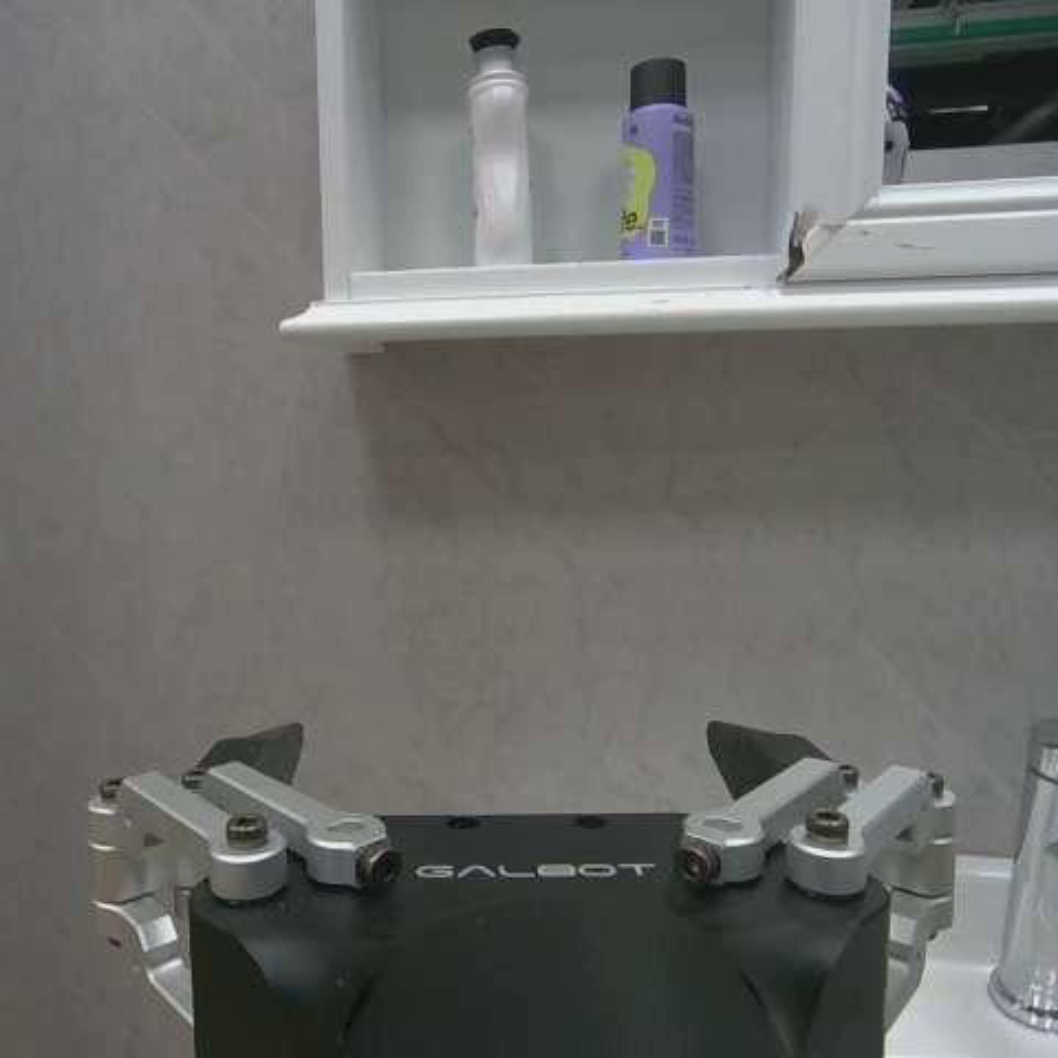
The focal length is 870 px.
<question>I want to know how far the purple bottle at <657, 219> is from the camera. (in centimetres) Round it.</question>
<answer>approx. 51 cm</answer>
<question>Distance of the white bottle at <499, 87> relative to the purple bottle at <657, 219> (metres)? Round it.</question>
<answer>approx. 0.13 m</answer>
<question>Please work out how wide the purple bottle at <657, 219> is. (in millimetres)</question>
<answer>approx. 39 mm</answer>
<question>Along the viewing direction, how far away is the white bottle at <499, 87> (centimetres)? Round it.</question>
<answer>approx. 52 cm</answer>
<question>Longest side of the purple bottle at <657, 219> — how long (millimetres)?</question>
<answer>approx. 116 mm</answer>
